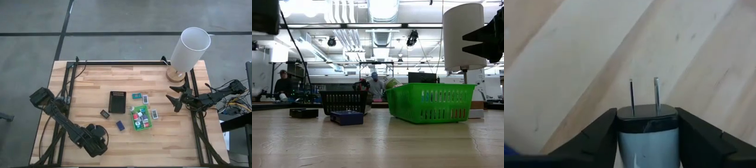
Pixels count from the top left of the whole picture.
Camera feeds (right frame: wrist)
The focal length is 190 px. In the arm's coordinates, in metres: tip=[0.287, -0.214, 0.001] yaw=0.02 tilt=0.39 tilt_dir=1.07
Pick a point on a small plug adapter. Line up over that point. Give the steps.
Small plug adapter: at (648, 145)
Spot straight below the gripper: (646, 114)
Offset right in the picture ≈ -0.006 m
Offset up in the picture ≈ -0.008 m
Picture right, in the arm's axes = (cos(yaw), sin(yaw)) = (cos(0.02), sin(0.02)) = (1.000, 0.020)
Picture up, in the arm's axes = (-sin(yaw), cos(yaw)) = (-0.020, 1.000)
Move = offset right × picture right + offset up × picture up = -0.006 × (1.000, 0.020) + (-0.008) × (-0.020, 1.000) = (-0.006, -0.008) m
New position = tip + move = (0.287, -0.214) + (-0.006, -0.008) = (0.281, -0.222) m
Length of the move = √((-0.006)² + (-0.008)²) = 0.010 m
Lined up already (within 0.02 m)? 0.010 < 0.02, so yes
